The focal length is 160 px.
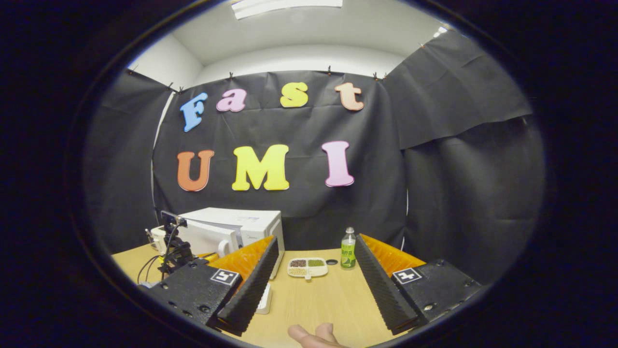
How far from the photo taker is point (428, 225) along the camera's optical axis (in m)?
0.613

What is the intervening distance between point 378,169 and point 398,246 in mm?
606

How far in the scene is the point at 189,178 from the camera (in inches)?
31.13

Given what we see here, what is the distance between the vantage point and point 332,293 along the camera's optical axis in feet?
1.164

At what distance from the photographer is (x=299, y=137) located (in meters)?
0.900

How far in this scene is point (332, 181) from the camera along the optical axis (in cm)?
86.7

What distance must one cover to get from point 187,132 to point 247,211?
30.88 inches

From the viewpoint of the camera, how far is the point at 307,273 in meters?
0.483

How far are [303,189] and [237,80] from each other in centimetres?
107.8

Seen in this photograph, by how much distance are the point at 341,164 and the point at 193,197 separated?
975 mm

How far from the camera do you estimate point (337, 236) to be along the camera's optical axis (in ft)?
2.740

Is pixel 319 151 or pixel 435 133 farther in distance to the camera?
pixel 319 151

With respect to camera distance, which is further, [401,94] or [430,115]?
[401,94]

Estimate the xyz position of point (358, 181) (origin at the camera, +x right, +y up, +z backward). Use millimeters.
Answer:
(283, -24, -873)

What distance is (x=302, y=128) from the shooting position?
907mm

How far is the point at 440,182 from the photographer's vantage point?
570 millimetres

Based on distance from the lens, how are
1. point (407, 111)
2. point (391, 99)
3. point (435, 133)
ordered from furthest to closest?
1. point (391, 99)
2. point (407, 111)
3. point (435, 133)

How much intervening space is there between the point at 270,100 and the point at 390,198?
1.070 meters

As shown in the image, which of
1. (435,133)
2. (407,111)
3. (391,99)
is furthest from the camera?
(391,99)

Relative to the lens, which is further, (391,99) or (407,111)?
(391,99)

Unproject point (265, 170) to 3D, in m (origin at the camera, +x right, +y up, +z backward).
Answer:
(-0.265, 0.047, -0.878)

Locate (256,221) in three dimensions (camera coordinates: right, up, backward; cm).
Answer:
(-19.9, -18.4, -52.5)

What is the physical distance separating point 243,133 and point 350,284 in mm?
1050
